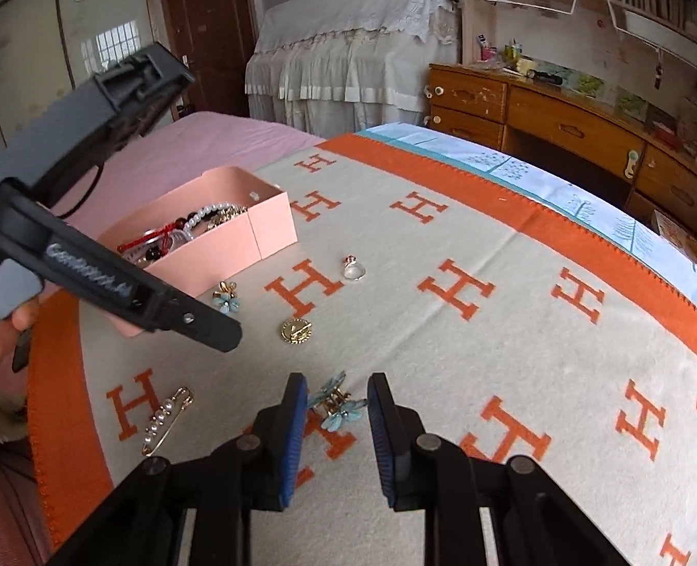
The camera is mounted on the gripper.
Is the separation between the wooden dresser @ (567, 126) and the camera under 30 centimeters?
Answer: no
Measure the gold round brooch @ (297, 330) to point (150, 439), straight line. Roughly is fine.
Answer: Around 12 centimeters.
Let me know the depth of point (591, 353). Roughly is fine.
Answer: About 17 centimeters from the camera.
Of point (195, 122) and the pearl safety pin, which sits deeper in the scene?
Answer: point (195, 122)
